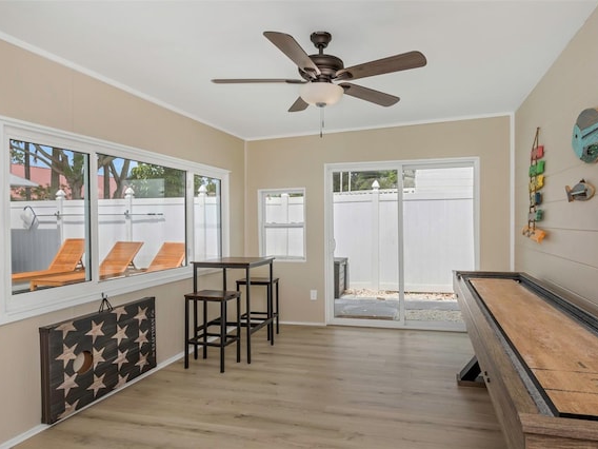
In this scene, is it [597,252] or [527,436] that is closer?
[527,436]

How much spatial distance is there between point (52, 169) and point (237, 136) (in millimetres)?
2733

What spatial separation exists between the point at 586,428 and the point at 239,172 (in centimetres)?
483

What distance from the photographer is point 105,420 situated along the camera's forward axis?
8.82ft

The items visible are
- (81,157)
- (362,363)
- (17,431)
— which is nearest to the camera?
(17,431)

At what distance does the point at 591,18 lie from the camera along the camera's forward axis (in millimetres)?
2159

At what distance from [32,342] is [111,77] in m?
2.09

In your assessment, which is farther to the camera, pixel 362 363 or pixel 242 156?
pixel 242 156

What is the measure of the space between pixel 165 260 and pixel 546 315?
336cm

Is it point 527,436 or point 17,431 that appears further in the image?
point 17,431

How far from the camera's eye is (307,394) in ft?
9.83

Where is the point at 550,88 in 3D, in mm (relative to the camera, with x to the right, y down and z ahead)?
(1993, -1081, 2923)

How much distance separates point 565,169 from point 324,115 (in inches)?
97.6

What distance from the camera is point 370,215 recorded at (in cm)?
499

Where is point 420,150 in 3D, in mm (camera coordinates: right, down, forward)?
(1522, -927, 4650)

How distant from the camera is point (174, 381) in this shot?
11.0 ft

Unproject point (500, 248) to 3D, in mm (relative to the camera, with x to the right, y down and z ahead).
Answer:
(2364, 278, 4332)

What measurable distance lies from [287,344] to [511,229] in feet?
9.50

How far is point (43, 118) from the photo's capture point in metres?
2.66

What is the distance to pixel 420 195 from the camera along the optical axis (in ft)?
15.7

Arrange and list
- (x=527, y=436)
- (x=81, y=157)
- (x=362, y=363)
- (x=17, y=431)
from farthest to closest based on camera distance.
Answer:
(x=362, y=363) → (x=81, y=157) → (x=17, y=431) → (x=527, y=436)

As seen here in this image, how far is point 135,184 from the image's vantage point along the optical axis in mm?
3565

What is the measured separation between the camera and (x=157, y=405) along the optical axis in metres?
2.90
